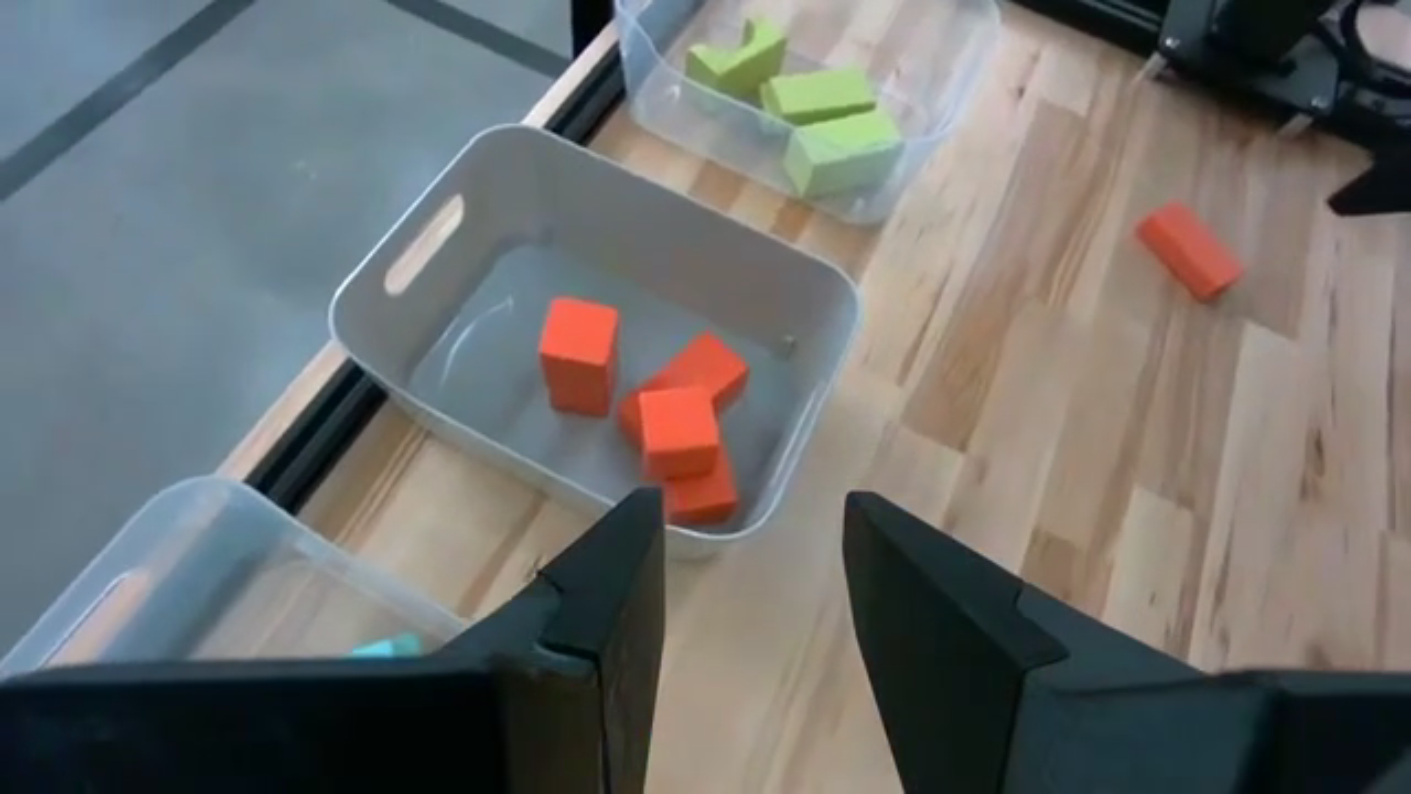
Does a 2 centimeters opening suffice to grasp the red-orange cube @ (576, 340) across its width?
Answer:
no
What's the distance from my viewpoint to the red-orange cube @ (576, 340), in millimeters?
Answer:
approx. 308 millimeters
